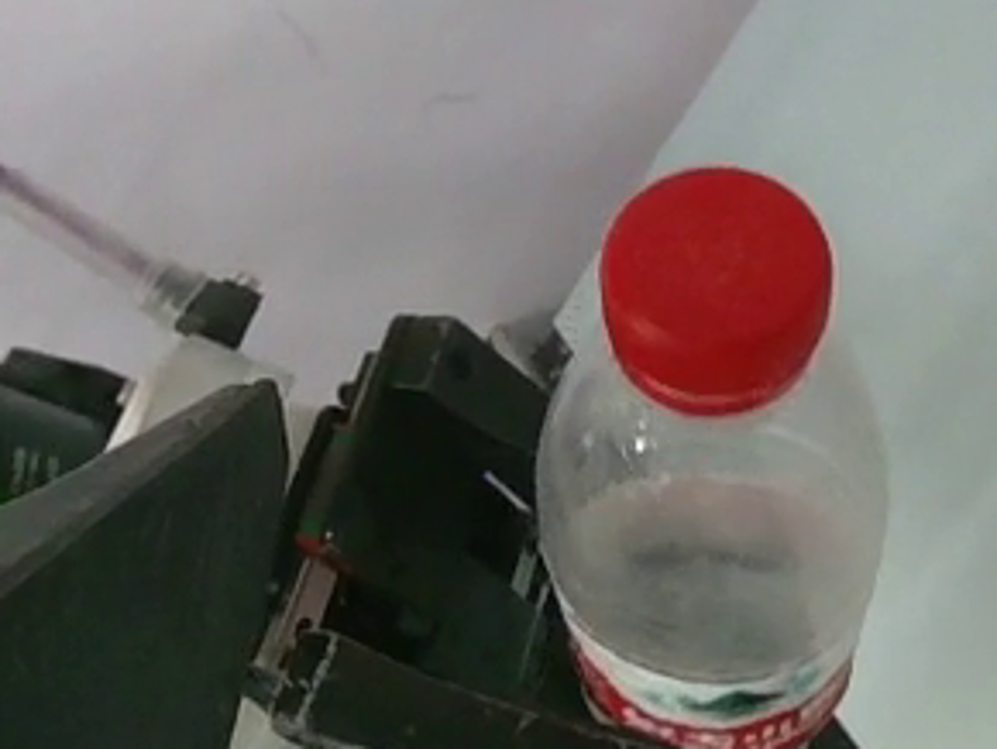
<question>Which side of centre would the bottle at 713,455 appear on in a copy of this photo wrongly mirrored left-to-right twice, right or left?</question>
<answer>Right.</answer>
<question>Suppose the wrist-camera picture is spun 180 degrees. Of the bottle at 713,455 or the red cap at 713,269, which ends up closer to the image's bottom?</question>
<answer>The red cap.</answer>
<question>To spot the bottle at 713,455 near the end of an edge-to-edge sweep of the photo, should the sweep begin at the left or right edge?</question>
<answer>Left.</answer>
